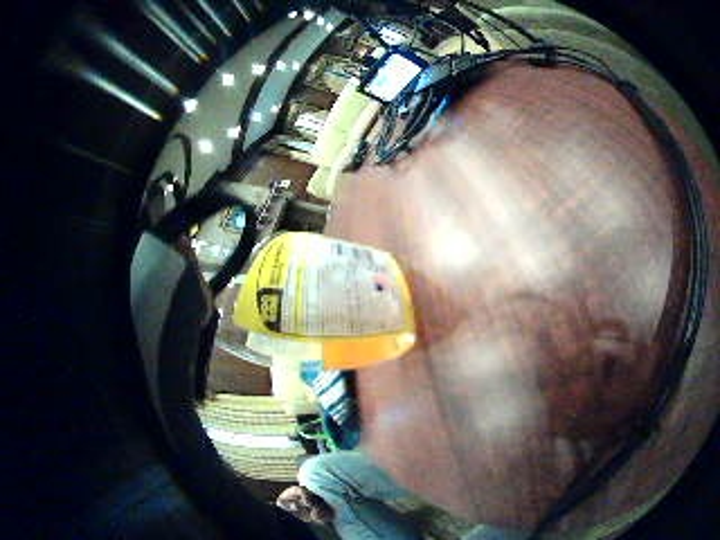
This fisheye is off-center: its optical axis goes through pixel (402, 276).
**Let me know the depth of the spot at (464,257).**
The depth is 9.0 cm.

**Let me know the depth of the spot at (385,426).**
The depth is 13.0 cm.

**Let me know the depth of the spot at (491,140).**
The depth is 7.3 cm.

